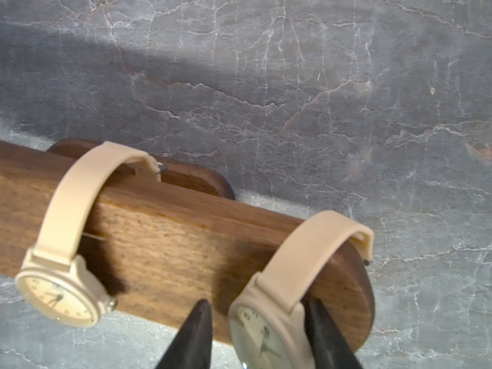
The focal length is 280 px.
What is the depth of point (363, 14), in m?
0.172
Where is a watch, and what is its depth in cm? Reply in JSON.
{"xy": [266, 312], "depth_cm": 7.4}
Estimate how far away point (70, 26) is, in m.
0.190
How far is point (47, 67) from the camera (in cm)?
19.2
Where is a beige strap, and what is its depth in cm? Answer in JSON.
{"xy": [285, 267], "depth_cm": 7.9}
